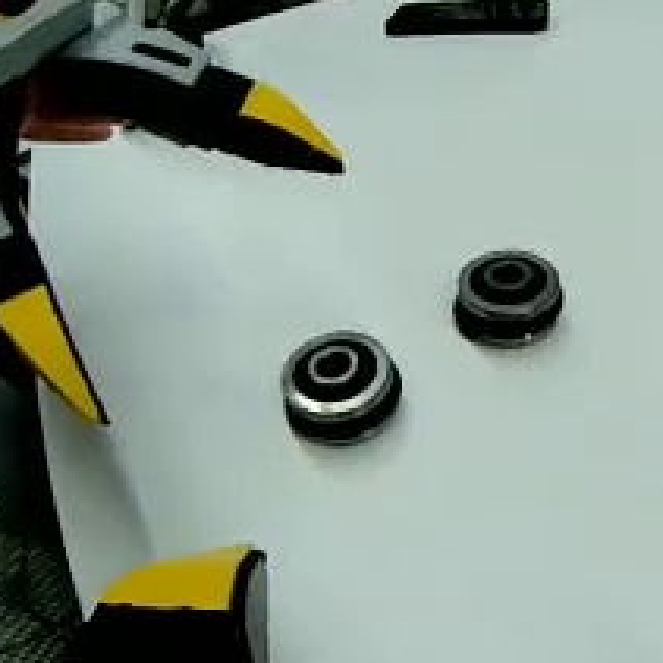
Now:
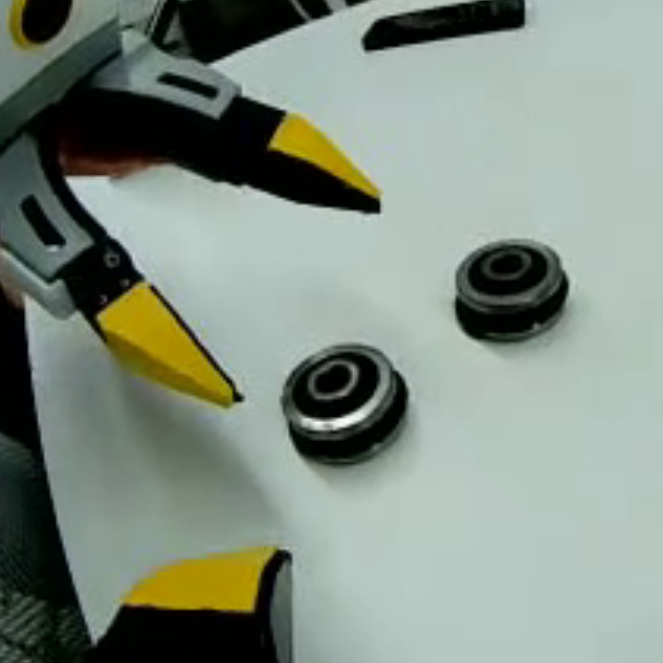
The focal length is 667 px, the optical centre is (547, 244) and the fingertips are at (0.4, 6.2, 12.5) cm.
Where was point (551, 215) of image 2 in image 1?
[554, 227]
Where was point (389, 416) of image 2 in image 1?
[383, 406]
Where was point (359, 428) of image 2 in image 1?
[354, 415]
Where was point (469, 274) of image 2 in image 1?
[471, 279]
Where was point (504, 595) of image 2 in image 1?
[479, 592]
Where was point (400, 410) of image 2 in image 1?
[394, 401]
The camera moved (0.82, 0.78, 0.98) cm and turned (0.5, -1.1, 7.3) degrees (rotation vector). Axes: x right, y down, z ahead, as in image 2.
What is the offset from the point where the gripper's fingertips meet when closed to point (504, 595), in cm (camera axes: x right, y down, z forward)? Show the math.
Match in image 1: (479, 592)
Lens distortion: significant, but it mostly cancels in the depth
With the camera's turn undone = (479, 592) rotated by (-0.5, 1.1, -7.3) degrees = (537, 604)
Shift in x = 537 - 504 = 33 px
Pixels from centre = 537 - 547 = -10 px
Depth = (focal length * move right - pixels from centre * move ahead) / shift = (667 * 0.82 - (-10) * 0.98) / 33 = (546.94 - (-9.8)) / 33 = 556.74 / 33 = 16.9 cm
Right of the camera: about -1.2 cm
Down from the camera: about 9.9 cm
Offset = (right, down, depth) - fingertips = (-1.2, 9.9, 16.9) - (0.4, 6.2, 12.5) = (-1.6, 3.7, 4.4) cm
Between the fingers? no
